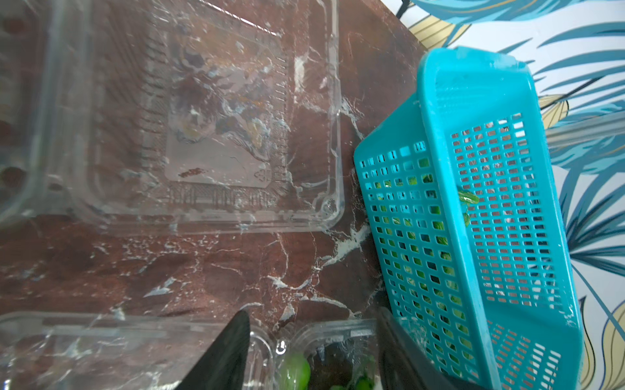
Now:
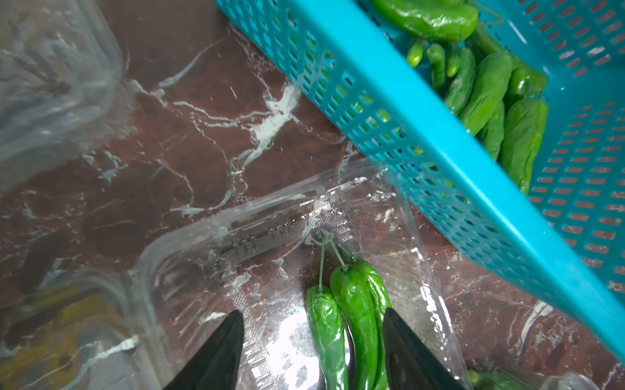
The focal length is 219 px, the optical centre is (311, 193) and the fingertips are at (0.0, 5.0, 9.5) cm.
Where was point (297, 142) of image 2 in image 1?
[356, 265]
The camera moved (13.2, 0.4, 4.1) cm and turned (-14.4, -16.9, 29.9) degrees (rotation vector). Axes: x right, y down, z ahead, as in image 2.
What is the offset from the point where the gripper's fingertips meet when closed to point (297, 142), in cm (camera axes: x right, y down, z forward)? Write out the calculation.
Same point in image 1: (356, 265)
Lens distortion: small
Corrected for the turn = (356, 265) rotated by (14.4, 16.9, -29.9) degrees = (444, 163)
Disparity in x = 444 − 297 = 147 px
Pixels from centre = 444 − 311 = 133 px
Depth = (focal length × move right − pixels from centre × move ahead) ÷ disparity = (219 × 13.2 − 133 × 4.1) ÷ 147 = (2890.8 − 545.3) ÷ 147 = 2345.5 ÷ 147 = 16.0 cm
Right of the camera ≈ -1.0 cm
Down from the camera ≈ -3.5 cm
Offset = (right, down, depth) − fingertips = (-1.0, -3.5, 16.0) − (0.0, 5.0, 9.5) = (-1.0, -8.5, 6.5) cm
Between the fingers? no
